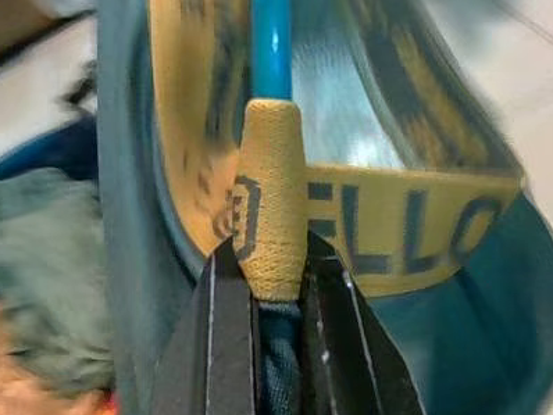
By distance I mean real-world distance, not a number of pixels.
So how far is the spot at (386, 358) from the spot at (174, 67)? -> Looks like 7.5 centimetres.
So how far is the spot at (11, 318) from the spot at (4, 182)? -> Looks like 10.5 centimetres.
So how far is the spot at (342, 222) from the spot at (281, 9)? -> Looks like 4.4 centimetres.
